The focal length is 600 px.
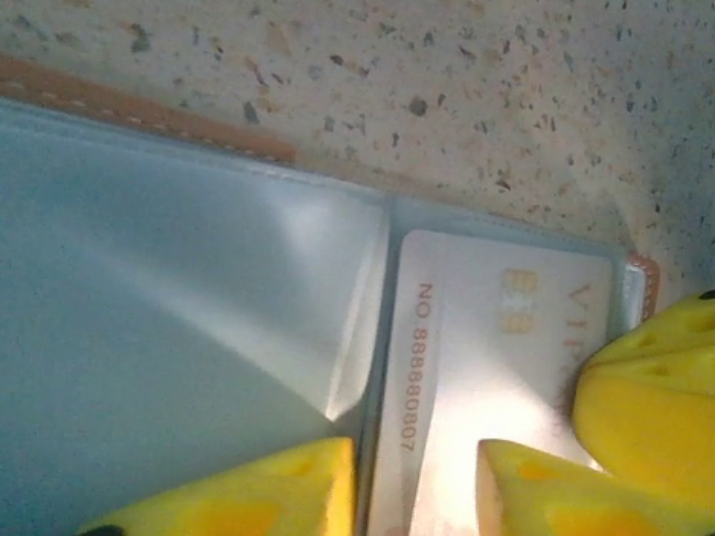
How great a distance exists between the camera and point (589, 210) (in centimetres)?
12.9

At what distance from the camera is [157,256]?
0.074 metres

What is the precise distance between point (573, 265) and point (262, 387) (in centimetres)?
6.6

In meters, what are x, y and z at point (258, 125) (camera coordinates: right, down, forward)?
(-0.014, -0.021, 0.089)

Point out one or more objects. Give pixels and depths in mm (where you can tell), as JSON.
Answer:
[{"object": "whitish-grey card", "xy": [474, 376], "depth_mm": 103}, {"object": "clear pocket", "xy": [118, 347]}]

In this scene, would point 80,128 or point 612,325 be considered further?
point 612,325

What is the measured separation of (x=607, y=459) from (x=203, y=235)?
0.084m

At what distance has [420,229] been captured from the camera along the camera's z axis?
96 millimetres

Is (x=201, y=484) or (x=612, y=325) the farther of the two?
(x=612, y=325)

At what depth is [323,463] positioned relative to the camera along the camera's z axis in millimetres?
81

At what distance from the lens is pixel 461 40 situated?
4.21 inches

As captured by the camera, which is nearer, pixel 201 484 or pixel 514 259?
pixel 201 484

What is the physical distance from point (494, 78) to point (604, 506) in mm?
78

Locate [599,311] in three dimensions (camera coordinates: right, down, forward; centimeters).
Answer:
(5.1, 0.9, 12.0)

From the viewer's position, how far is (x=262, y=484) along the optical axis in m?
0.075

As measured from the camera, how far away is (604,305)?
121 mm

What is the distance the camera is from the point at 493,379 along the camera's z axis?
106mm

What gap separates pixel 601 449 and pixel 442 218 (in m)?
0.054
